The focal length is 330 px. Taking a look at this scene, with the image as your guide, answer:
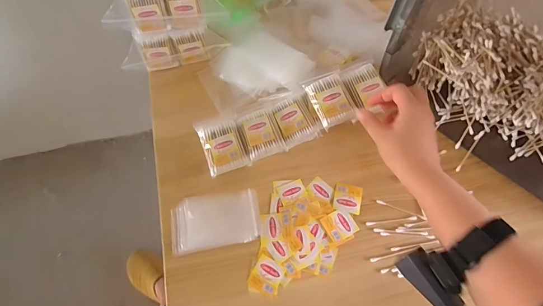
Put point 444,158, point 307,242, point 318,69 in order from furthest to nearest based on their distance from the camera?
point 318,69
point 444,158
point 307,242

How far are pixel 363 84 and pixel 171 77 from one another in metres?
0.327

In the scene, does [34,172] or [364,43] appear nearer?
[364,43]

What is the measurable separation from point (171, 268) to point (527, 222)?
0.501 metres

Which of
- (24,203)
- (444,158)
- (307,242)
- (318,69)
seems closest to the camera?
(307,242)

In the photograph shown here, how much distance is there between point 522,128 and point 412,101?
23.3 cm

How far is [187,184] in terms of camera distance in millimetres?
506

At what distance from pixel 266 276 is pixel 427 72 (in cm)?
40.4

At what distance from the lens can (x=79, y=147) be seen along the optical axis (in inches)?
43.09

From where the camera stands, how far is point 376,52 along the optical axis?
1.815 ft

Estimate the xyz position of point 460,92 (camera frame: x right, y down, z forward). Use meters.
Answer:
(0.296, -0.094, 0.517)

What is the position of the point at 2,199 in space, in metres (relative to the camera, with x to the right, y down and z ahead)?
(-0.828, 0.144, 1.016)

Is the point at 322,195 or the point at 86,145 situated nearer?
the point at 322,195

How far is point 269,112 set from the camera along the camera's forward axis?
0.513 metres

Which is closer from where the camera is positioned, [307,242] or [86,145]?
[307,242]

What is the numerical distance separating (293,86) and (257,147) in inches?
4.92

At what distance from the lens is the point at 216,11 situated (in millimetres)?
531

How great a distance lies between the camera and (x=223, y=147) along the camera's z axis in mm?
493

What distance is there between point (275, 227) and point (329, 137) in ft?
0.555

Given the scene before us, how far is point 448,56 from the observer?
1.681 ft

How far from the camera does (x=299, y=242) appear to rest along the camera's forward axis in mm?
455

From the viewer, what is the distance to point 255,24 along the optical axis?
2.024 feet

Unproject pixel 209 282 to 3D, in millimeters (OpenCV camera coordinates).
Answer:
(-84, 173, 444)
